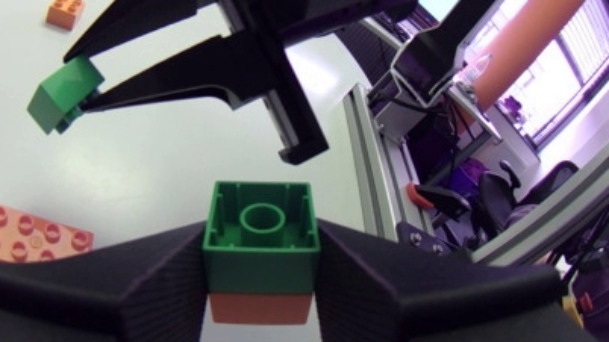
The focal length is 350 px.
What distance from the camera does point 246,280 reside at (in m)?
0.10

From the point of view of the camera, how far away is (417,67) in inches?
16.52

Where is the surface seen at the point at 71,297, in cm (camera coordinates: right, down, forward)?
(-3.0, 1.8, 3.6)

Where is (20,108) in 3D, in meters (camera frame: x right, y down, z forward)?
(-0.202, -0.040, 0.181)

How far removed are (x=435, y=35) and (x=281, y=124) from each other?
0.34 metres

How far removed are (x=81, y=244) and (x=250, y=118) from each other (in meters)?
0.23

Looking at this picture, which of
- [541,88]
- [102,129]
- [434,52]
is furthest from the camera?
[541,88]

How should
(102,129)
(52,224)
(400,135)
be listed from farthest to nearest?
1. (400,135)
2. (102,129)
3. (52,224)

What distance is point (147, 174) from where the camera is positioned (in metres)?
0.23

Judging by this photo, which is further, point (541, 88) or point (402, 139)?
point (541, 88)

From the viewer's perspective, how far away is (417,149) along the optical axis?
1808 mm

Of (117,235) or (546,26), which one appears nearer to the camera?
(117,235)

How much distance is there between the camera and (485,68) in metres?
1.91

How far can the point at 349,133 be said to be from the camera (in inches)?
18.93

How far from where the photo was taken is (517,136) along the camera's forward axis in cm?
287.7

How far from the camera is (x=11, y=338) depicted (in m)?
0.03

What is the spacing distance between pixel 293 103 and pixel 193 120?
0.17 meters

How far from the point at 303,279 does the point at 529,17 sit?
95.39 inches

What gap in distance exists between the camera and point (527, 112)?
2973 millimetres

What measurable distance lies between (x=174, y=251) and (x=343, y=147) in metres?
0.39

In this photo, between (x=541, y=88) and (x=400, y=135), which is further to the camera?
(x=541, y=88)

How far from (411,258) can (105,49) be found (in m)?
0.17

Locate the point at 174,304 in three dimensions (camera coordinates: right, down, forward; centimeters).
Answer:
(-2.6, 2.9, 6.6)
